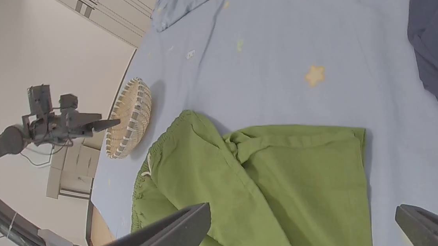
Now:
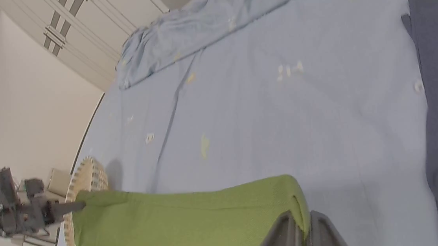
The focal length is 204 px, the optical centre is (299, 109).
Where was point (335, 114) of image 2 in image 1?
[341, 5]
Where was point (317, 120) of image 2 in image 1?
[328, 10]
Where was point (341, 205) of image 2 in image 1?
[342, 59]
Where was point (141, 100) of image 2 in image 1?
[180, 33]
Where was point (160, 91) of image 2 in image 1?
[198, 21]
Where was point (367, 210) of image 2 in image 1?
[362, 60]
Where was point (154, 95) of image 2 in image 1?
[192, 26]
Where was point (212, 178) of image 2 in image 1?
[245, 63]
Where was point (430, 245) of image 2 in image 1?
[411, 80]
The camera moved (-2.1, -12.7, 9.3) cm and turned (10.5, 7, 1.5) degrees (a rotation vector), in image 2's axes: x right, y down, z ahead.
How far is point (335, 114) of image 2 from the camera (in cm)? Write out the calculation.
In image 1: (341, 5)
Lens distortion: too large to triangulate
Depth by eye ≈ 27.1 cm
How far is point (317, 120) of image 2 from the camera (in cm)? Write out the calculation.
In image 1: (328, 10)
Lens distortion: too large to triangulate
Depth by eye ≈ 27.7 cm
